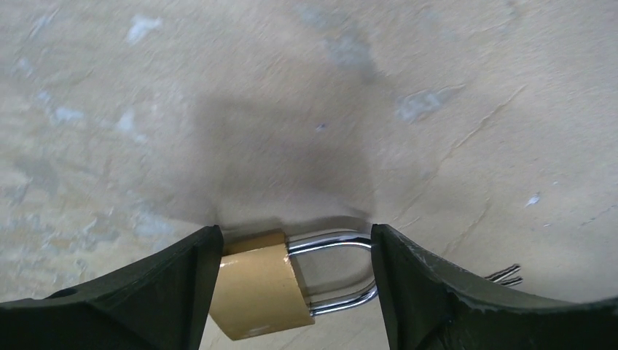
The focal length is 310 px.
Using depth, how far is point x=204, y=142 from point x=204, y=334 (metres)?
around 0.137m

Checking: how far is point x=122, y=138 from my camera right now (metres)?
around 0.128m

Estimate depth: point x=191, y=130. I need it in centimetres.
around 12.9cm

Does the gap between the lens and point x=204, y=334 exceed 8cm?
yes

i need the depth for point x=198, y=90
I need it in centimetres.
around 12.0cm

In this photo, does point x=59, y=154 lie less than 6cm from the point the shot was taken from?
no

